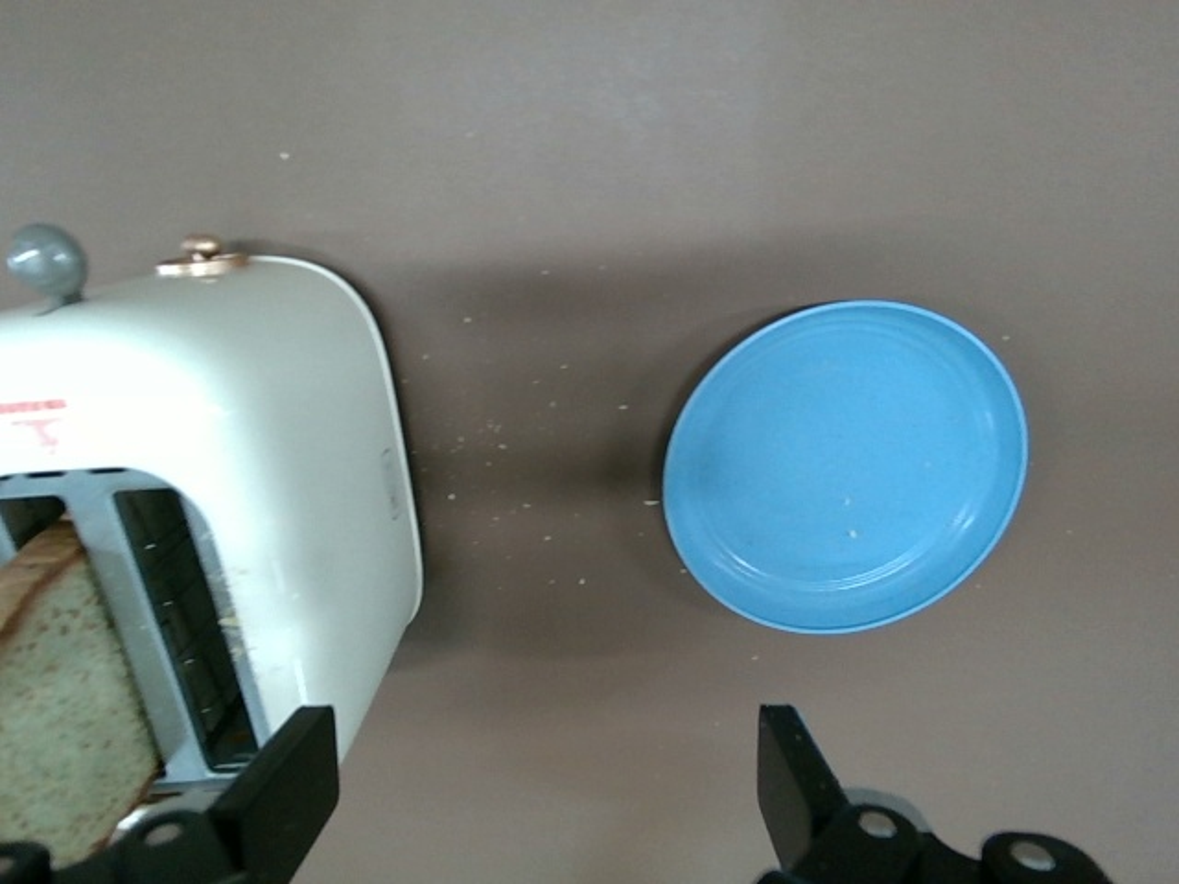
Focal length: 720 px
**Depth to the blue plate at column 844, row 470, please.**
approximately 41.1 centimetres

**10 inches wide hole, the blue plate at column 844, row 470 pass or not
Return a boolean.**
true

